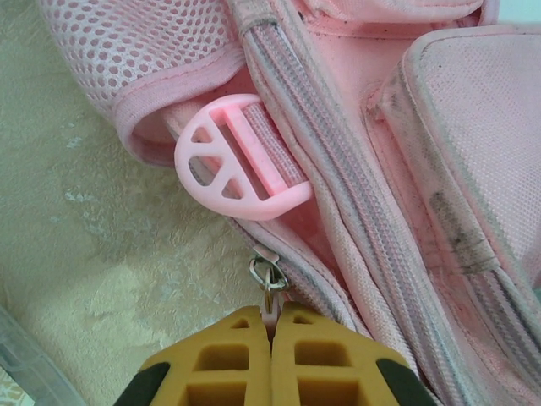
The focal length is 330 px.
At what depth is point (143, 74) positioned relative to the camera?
93 millimetres

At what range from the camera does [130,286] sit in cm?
14.5

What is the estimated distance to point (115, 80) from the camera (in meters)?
0.09

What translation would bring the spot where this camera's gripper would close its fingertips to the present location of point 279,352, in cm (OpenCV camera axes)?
(0.0, -0.5, -2.7)

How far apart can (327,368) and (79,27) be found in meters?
0.11

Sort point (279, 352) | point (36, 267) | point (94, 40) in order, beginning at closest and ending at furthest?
point (279, 352) → point (94, 40) → point (36, 267)

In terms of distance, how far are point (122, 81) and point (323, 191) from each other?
64 mm

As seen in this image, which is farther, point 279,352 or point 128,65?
point 128,65

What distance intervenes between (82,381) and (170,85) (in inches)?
4.83

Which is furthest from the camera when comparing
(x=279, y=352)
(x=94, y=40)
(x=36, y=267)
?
(x=36, y=267)

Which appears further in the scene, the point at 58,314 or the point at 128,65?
the point at 58,314

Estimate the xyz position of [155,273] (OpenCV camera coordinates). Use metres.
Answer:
(-0.050, 0.032, 0.150)

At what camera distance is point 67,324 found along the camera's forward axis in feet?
0.44

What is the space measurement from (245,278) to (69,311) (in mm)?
77

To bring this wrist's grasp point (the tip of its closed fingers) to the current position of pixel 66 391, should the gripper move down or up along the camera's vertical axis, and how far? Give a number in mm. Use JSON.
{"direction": "down", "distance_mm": 39}

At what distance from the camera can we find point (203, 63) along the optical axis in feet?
0.32

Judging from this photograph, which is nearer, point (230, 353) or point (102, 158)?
point (230, 353)

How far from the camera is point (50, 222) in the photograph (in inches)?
5.39

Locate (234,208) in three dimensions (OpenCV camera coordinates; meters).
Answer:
(-0.008, 0.001, 0.083)

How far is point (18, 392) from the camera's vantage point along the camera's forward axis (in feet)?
0.38

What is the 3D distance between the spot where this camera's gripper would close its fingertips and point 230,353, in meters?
0.02

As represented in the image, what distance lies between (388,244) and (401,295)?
0.01m

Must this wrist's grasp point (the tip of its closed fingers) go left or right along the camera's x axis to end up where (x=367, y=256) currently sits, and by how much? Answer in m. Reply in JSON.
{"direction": "right", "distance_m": 0.023}

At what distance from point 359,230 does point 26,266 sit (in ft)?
0.43

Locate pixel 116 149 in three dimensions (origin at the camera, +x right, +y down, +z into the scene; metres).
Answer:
(-0.069, -0.025, 0.151)

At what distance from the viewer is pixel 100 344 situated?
0.14 m

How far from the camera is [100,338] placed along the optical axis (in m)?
0.14
